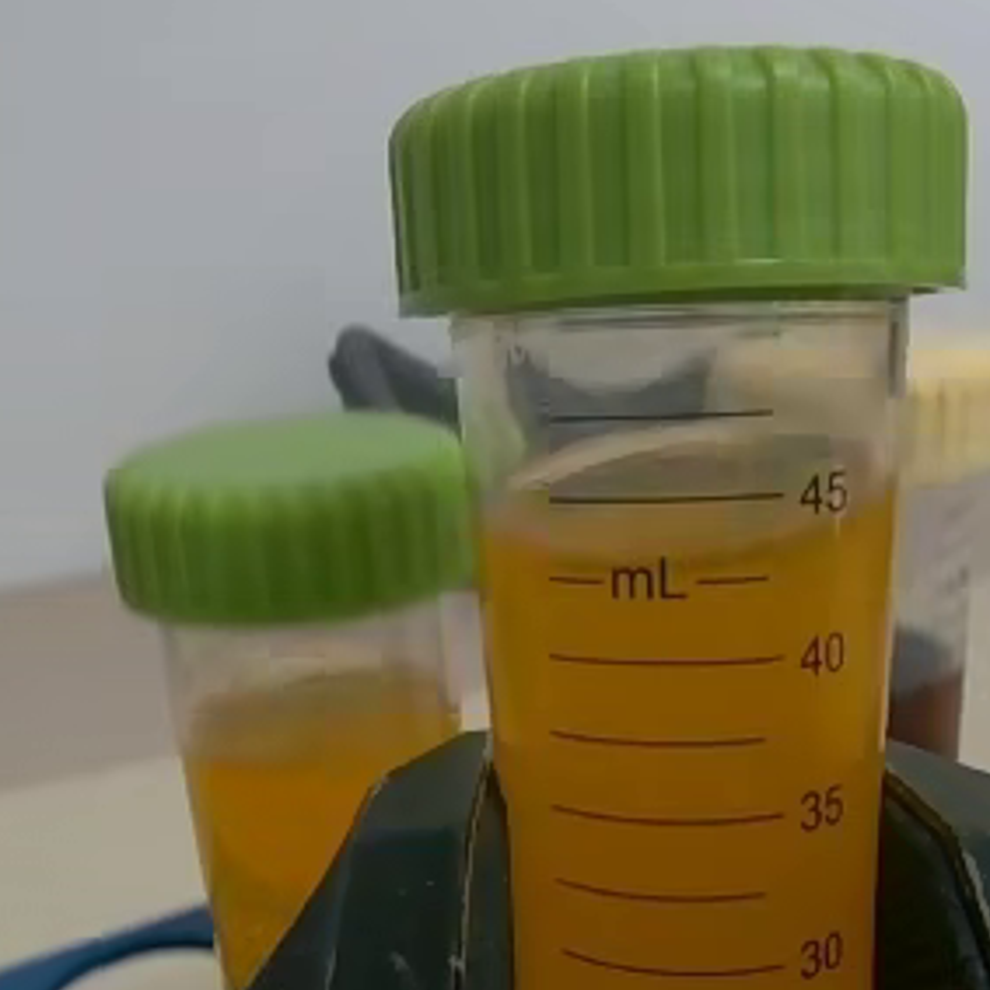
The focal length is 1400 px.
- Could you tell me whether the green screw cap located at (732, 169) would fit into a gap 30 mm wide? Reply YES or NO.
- YES
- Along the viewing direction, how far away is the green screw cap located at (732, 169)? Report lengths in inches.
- 3 in
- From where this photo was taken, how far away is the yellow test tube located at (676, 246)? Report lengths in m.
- 0.07 m
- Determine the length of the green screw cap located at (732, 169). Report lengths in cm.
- 3 cm
